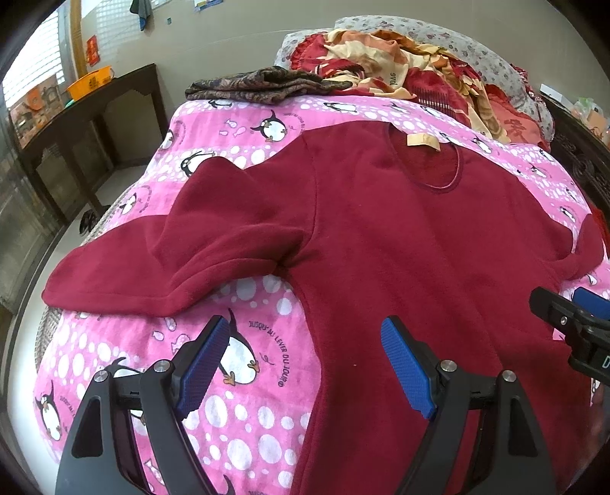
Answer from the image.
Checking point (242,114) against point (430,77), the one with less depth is point (242,114).
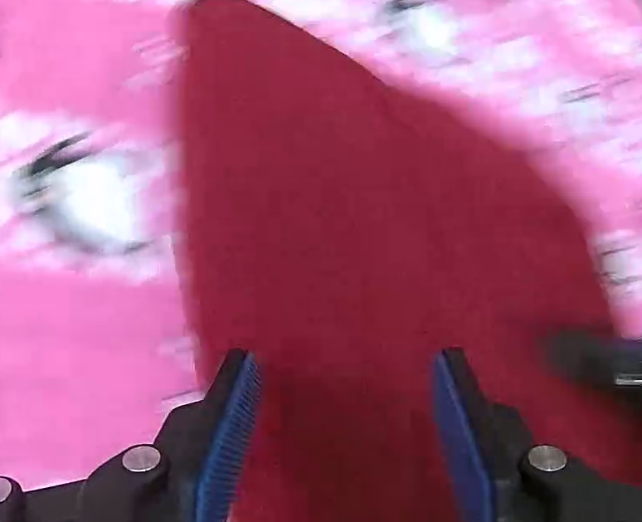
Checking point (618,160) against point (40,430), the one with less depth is point (40,430).
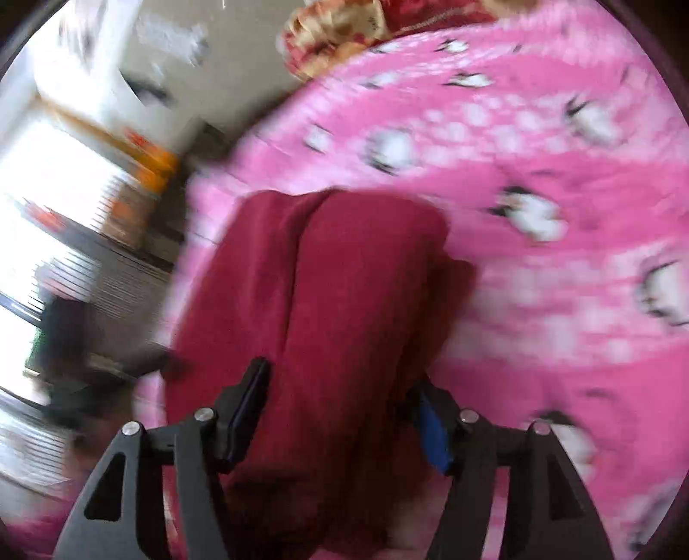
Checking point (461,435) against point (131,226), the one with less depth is point (461,435).
